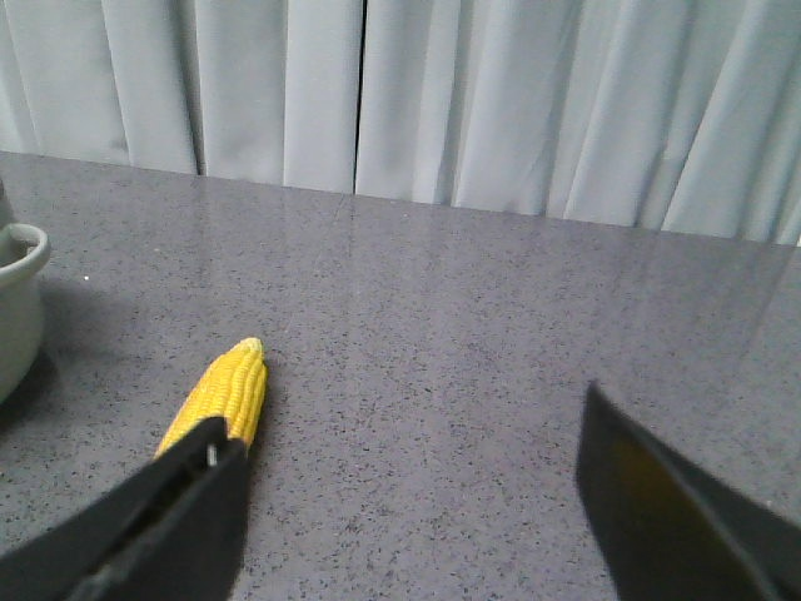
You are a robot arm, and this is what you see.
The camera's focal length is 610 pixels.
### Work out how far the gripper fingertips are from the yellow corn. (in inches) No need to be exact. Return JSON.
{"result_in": 12}

